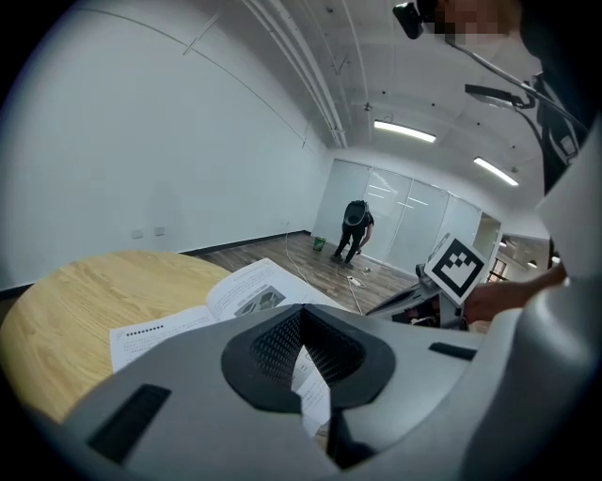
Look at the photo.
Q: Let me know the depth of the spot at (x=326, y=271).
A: 2.18 metres
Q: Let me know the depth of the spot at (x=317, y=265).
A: 2.33 metres
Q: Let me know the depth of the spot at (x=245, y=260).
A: 1.80 metres
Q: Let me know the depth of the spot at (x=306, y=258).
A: 2.45 metres
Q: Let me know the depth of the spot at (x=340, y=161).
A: 3.68 metres
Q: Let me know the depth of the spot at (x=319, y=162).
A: 3.45 metres
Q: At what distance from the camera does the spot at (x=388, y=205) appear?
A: 3.32 metres
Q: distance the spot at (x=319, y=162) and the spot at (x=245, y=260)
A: 3.06 metres
